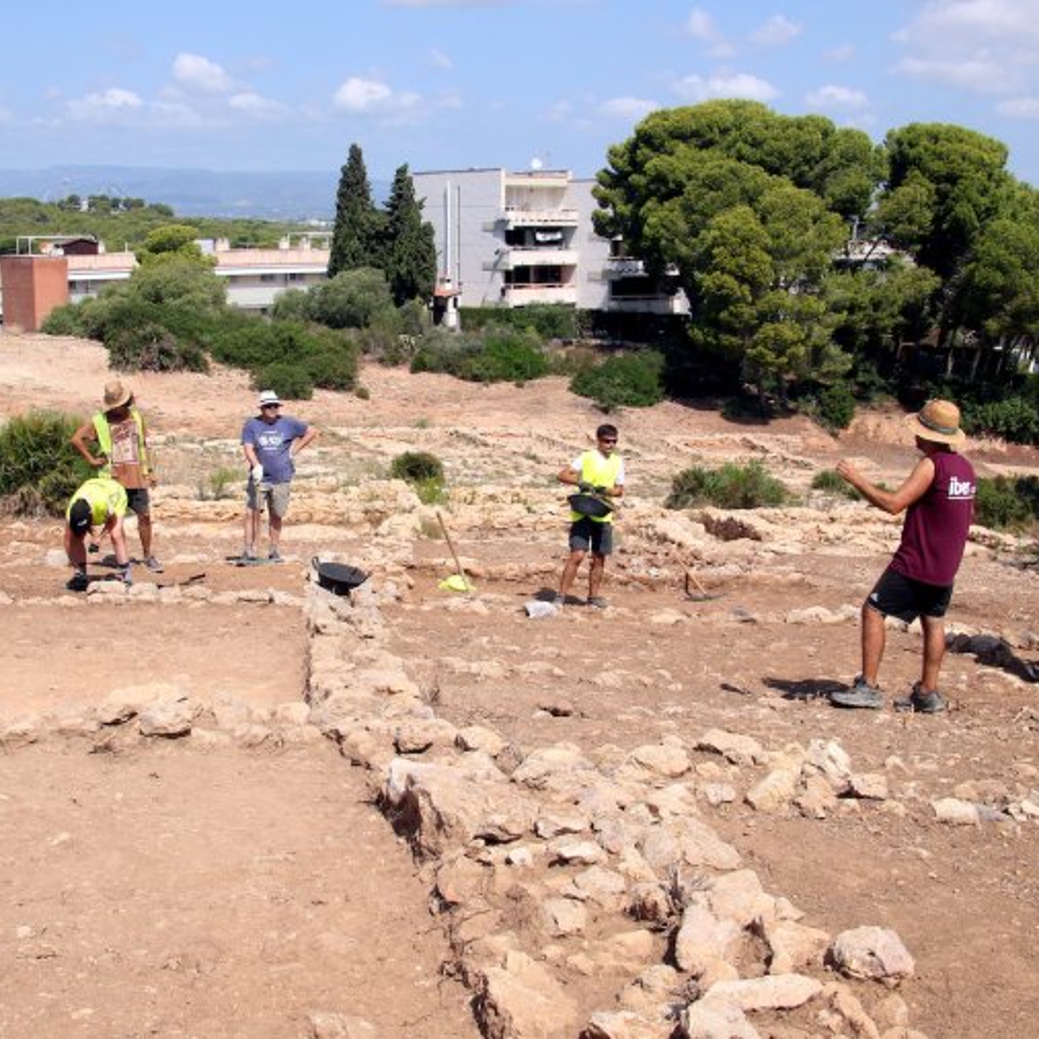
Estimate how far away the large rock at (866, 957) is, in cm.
452.7
